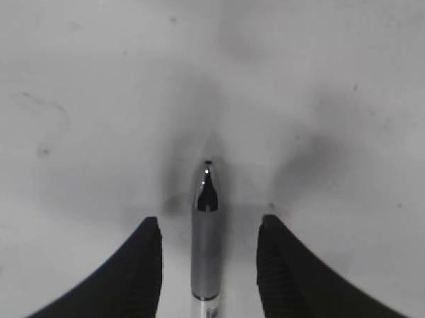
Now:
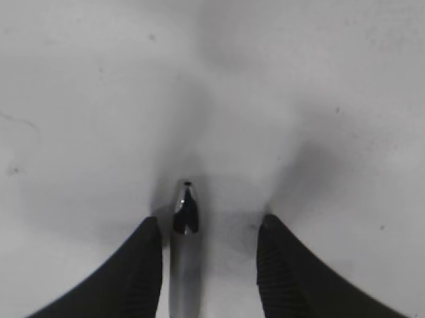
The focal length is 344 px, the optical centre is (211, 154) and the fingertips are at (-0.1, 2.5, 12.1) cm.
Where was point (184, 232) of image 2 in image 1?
[205, 210]
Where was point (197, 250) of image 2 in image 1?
[217, 227]
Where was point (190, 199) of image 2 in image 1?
[210, 178]
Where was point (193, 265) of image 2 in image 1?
[214, 242]
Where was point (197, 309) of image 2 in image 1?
[217, 286]
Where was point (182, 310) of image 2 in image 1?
[204, 286]
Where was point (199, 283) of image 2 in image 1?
[219, 261]
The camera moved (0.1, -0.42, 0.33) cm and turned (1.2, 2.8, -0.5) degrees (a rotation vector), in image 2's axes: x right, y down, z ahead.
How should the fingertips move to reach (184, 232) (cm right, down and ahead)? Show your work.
Same point in image 1: (205, 210)
Lens distortion: small
Without the rotation = (205, 210) rotated by (-1.2, -2.8, 0.5) degrees = (188, 217)
Parallax in y = 217 - 232 = -15 px
Pixels from centre = 217 - 154 = 63 px
Depth = (focal length · move down - pixels from centre · move ahead) / parallax = (344 · (-0.42) - 63 · 0.33) / (-15) = (-144.48 - 20.79) / (-15) = -165.27 / (-15) = 11.0 cm
Right of the camera = (x - centre x) · depth / focal length = (184 - 211) · 11.0 / 344 = -0.9 cm
Down from the camera = (y - centre y) · depth / focal length = (232 - 154) · 11.0 / 344 = 2.5 cm
Offset = (right, down, depth) - fingertips = (-0.9, 2.5, 11.0) - (-0.1, 2.5, 12.1) = (-0.8, 0.0, -1.1) cm
Is that point where the fingertips would close? yes
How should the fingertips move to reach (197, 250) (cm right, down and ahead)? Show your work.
Same point in image 1: (217, 227)
Lens distortion: small
Without the rotation = (217, 227) rotated by (-1.2, -2.8, 0.5) degrees = (200, 235)
Parallax in y = 235 - 250 = -15 px
Pixels from centre = 235 - 154 = 81 px
Depth = (focal length · move down - pixels from centre · move ahead) / parallax = (344 · (-0.42) - 81 · 0.33) / (-15) = (-144.48 - 26.73) / (-15) = -171.21 / (-15) = 11.4 cm
Right of the camera = (x - centre x) · depth / focal length = (197 - 211) · 11.4 / 344 = -0.5 cm
Down from the camera = (y - centre y) · depth / focal length = (250 - 154) · 11.4 / 344 = 3.2 cm
Offset = (right, down, depth) - fingertips = (-0.5, 3.2, 11.4) - (-0.1, 2.5, 12.1) = (-0.4, 0.7, -0.7) cm
Is that point where the fingertips would close? yes
